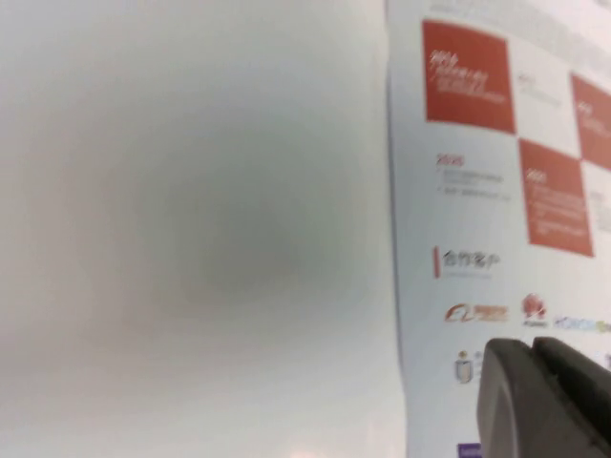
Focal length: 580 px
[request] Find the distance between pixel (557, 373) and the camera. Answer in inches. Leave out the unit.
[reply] 3.8
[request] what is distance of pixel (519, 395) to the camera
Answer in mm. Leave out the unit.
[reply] 89
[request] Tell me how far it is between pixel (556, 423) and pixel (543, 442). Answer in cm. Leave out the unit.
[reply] 0.6
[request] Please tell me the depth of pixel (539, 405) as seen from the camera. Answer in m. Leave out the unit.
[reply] 0.084
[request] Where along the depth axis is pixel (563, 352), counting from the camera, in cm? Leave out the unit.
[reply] 10.4
